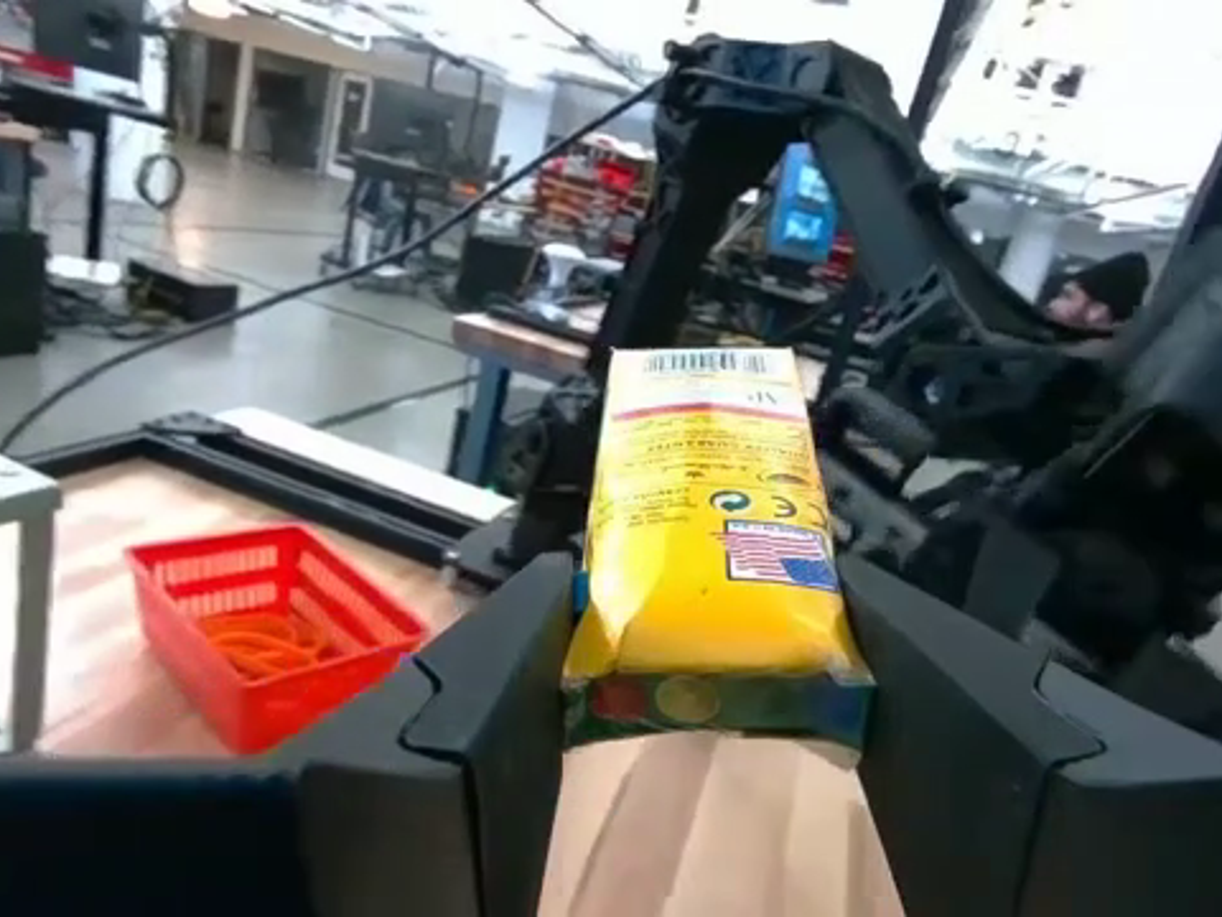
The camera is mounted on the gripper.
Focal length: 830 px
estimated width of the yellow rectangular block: 30 mm
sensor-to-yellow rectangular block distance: 99 mm
